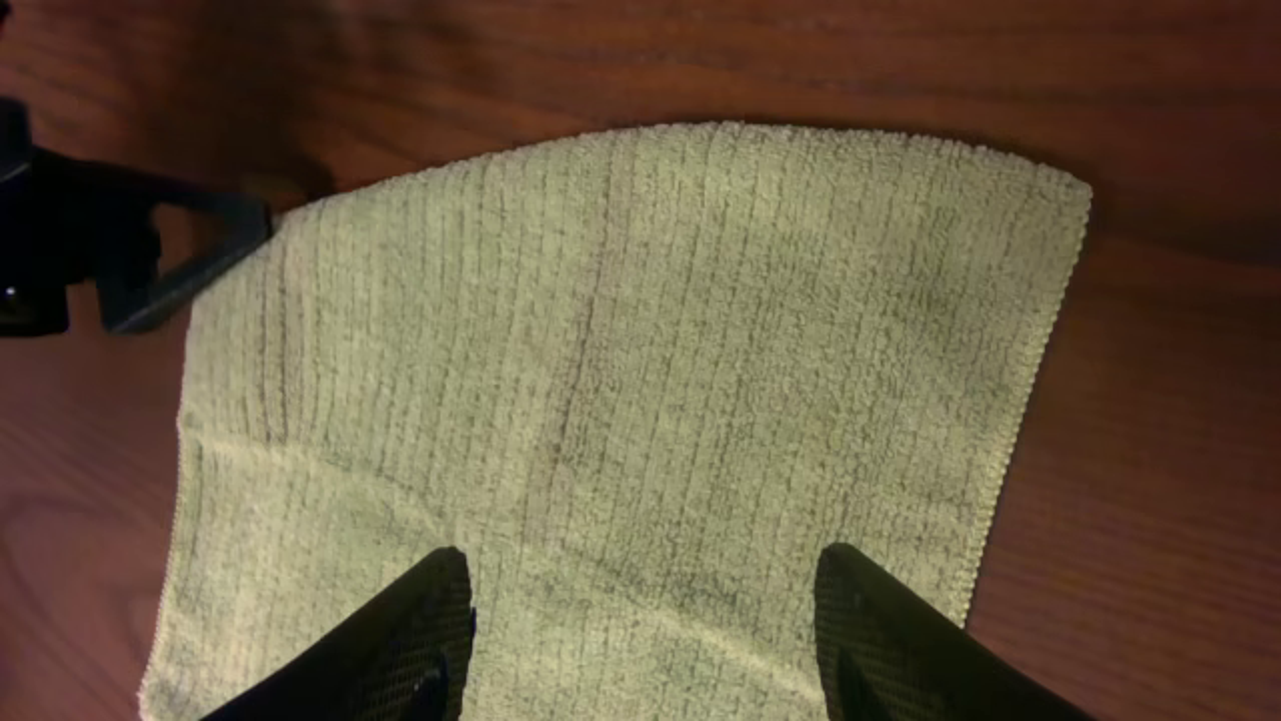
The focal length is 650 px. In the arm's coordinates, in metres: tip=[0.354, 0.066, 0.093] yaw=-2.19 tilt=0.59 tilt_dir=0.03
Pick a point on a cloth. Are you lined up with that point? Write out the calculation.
Cloth: pixel (629, 359)
Going straight down, the gripper lands at: (768, 487)
Offset right in the image: about -0.044 m
Offset up in the image: about 0.037 m
Image right, in the arm's axes = (cos(yaw), sin(yaw)) = (cos(-2.19), sin(-2.19)) = (-0.580, -0.814)
Image up, in the arm's axes = (-sin(yaw), cos(yaw)) = (0.814, -0.580)
Move = offset right * image right + offset up * image up = -0.044 * (-0.580, -0.814) + 0.037 * (0.814, -0.580) = (0.056, 0.014) m
Target = tip + move = (0.354, 0.066) + (0.056, 0.014) = (0.410, 0.080) m
Distance to move = sqrt(0.056^2 + 0.014^2) = 0.058 m
Lined up (within 0.02 m)? 0.058 >= 0.02, so no
